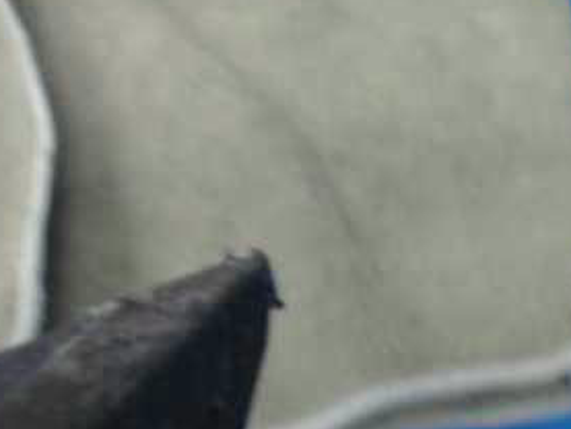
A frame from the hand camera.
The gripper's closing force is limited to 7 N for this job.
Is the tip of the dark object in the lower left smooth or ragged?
The tip appears ragged, with small bits protruding from it.

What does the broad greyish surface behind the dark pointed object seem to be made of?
Possibly fabric or a similar soft material

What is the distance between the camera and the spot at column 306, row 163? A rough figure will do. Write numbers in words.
Four hundred one millimetres

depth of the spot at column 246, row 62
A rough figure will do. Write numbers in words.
Four hundred twenty-three millimetres

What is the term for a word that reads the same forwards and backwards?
Such a word is called a palindrome.

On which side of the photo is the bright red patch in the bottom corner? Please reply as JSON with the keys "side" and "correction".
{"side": "right", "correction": "The patch in the bottom corner is blue, not red."}

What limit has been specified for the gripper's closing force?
The gripper's closing force is limited to 7 N.

